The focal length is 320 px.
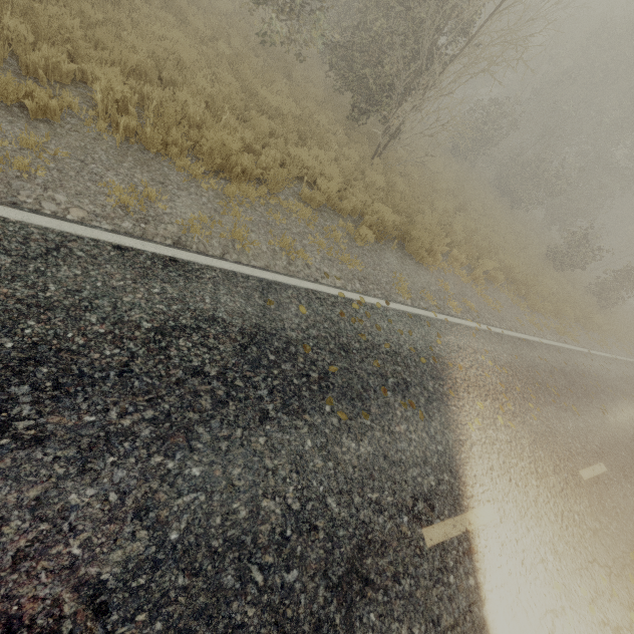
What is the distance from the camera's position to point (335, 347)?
15.2 feet

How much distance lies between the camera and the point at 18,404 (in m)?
2.33

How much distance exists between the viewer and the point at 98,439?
2467mm

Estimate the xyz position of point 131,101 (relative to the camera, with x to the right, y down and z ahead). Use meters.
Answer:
(-3.08, -3.58, 5.35)

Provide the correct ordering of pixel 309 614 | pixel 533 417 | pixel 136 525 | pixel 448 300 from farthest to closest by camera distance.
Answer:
pixel 448 300 → pixel 533 417 → pixel 309 614 → pixel 136 525

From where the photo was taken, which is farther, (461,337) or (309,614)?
(461,337)

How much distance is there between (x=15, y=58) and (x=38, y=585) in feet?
22.5

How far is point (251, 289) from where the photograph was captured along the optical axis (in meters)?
4.43

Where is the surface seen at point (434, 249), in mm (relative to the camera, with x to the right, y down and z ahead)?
(3441, -1973, 9367)

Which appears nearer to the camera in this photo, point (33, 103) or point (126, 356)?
point (126, 356)

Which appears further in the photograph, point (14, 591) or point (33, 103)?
point (33, 103)

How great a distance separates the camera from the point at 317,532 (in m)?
2.95

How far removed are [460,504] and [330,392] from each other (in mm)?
2228

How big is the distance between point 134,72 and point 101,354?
6340mm

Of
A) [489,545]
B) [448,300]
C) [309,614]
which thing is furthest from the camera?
[448,300]

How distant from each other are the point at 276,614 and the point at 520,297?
13474mm

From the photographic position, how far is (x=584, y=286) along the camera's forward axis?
69.3 feet

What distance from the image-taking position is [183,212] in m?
4.84

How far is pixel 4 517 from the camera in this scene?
198 cm

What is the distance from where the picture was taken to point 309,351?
13.9ft

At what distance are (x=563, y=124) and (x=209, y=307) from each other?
29272 mm

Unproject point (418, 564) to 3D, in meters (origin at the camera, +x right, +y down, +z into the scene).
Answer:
(1.06, 2.56, 3.33)
